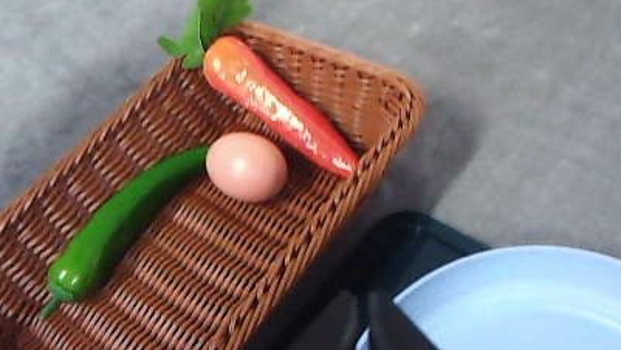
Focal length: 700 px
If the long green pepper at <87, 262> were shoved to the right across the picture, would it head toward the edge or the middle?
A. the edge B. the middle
B
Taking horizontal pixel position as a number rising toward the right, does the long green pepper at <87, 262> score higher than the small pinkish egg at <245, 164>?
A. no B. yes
A
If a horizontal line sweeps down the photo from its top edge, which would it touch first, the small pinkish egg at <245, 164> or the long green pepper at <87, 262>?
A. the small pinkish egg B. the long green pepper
A
